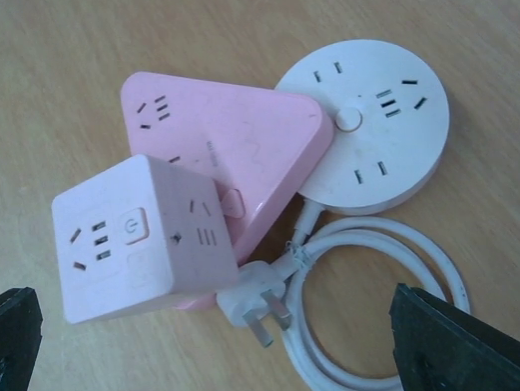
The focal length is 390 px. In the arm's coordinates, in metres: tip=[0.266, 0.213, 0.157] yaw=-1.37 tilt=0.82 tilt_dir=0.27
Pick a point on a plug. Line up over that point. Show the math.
Plug: at (142, 240)
Going straight down, the gripper lands at: (231, 315)
Gap right in the picture ≈ -0.031 m
Gap up in the picture ≈ 0.026 m
Picture right, in the arm's axes = (cos(yaw), sin(yaw)) = (cos(-1.37), sin(-1.37)) = (0.199, -0.980)
Picture up, in the arm's axes = (-sin(yaw), cos(yaw)) = (0.980, 0.199)
Move = gap right × picture right + gap up × picture up = -0.031 × (0.199, -0.980) + 0.026 × (0.980, 0.199) = (0.019, 0.036) m
New position = tip + move = (0.266, 0.213) + (0.019, 0.036) = (0.285, 0.249) m
Distance to move = √(0.019² + 0.036²) = 0.041 m
Lined up already (within 0.02 m)? 0.041 ≥ 0.02, so no
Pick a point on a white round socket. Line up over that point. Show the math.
White round socket: at (381, 93)
Going straight down, the gripper lands at: (231, 315)
Gap right in the picture ≈ 0.087 m
Gap up in the picture ≈ 0.115 m
Picture right, in the arm's axes = (cos(yaw), sin(yaw)) = (cos(-1.37), sin(-1.37)) = (0.199, -0.980)
Picture up, in the arm's axes = (-sin(yaw), cos(yaw)) = (0.980, 0.199)
Move = gap right × picture right + gap up × picture up = 0.087 × (0.199, -0.980) + 0.115 × (0.980, 0.199) = (0.130, -0.062) m
New position = tip + move = (0.266, 0.213) + (0.130, -0.062) = (0.396, 0.151) m
Distance to move = √(0.130² + (-0.062)²) = 0.144 m
Lined up already (within 0.02 m)? 0.144 ≥ 0.02, so no
